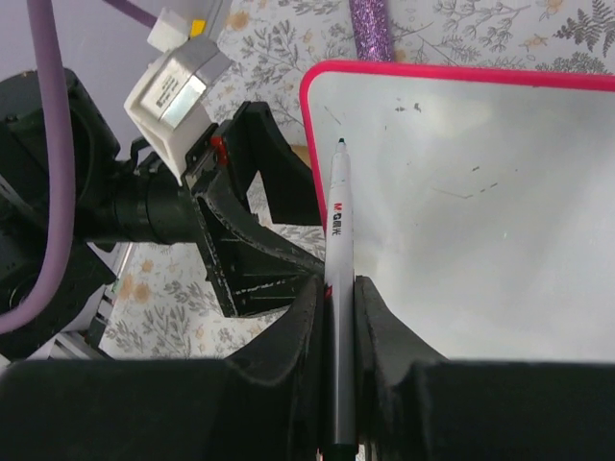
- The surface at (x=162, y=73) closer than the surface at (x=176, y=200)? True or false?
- true
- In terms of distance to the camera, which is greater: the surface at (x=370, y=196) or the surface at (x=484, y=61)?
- the surface at (x=484, y=61)
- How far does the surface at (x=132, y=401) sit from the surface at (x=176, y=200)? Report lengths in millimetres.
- 246 millimetres
